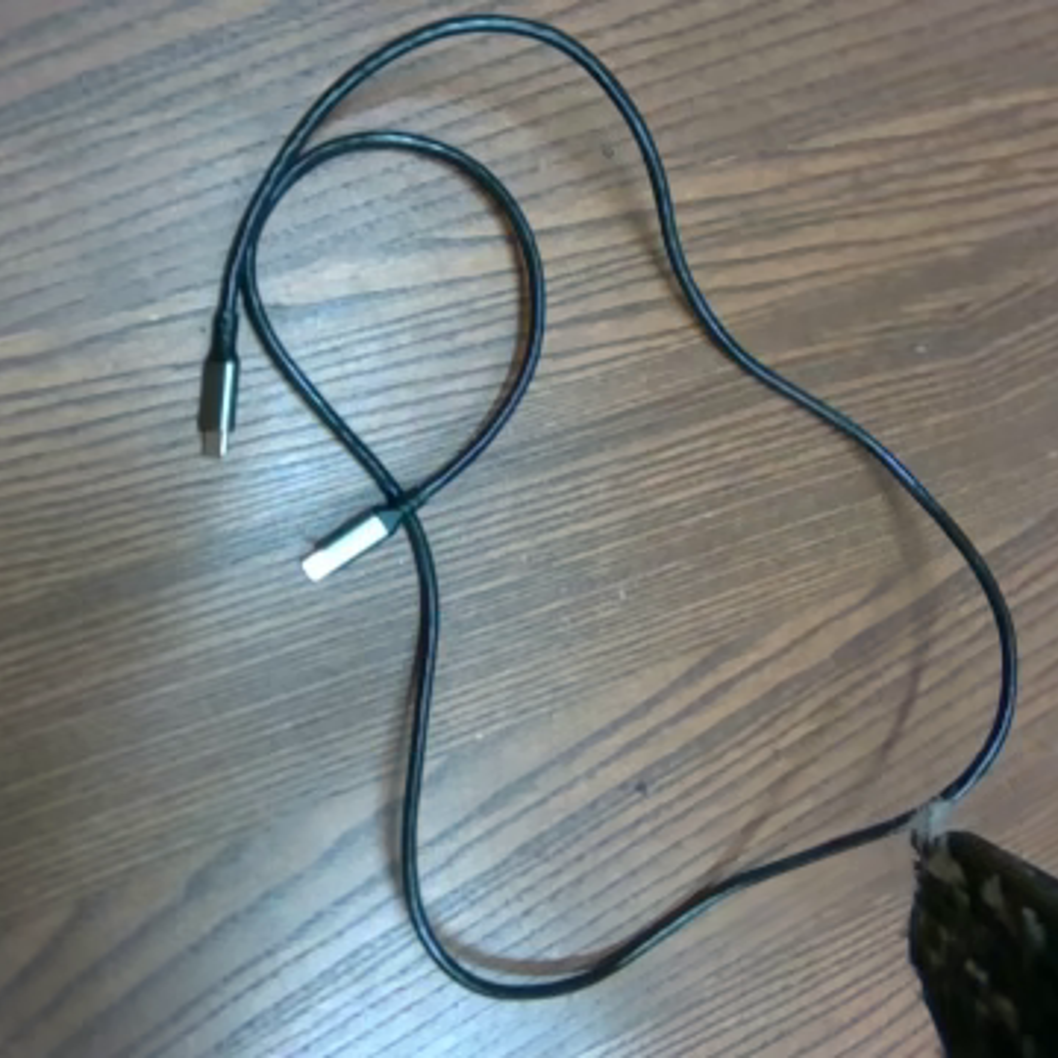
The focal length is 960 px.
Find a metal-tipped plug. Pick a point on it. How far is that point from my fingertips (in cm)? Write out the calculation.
Where the fingertips would meet: pixel (452, 868), depth ≈ 9.5 cm
Metal-tipped plug: pixel (357, 539), depth ≈ 29.8 cm
Forward = object depth − fingertip depth = 29.8 − 9.5 = 20.3 cm
Right of the fingertips ≈ -3.2 cm
Down from the fingertips ≈ -3.1 cm
Distance = √(forward² + right² + down²) = √(20.3² + (-3.2)² + (-3.1)²) = 20.8 cm
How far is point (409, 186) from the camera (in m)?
0.304
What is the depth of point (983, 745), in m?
0.377
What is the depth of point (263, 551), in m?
0.296
